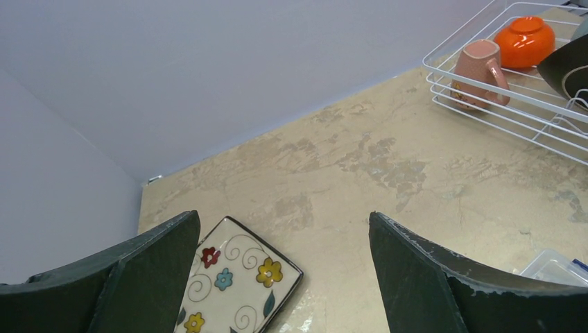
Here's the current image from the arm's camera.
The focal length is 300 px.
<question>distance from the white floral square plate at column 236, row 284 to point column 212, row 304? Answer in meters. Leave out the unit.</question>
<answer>0.050</answer>
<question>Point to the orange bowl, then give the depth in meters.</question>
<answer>column 528, row 41, 0.559 metres</answer>
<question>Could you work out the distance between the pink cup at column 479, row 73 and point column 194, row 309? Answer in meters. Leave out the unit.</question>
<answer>0.628</answer>
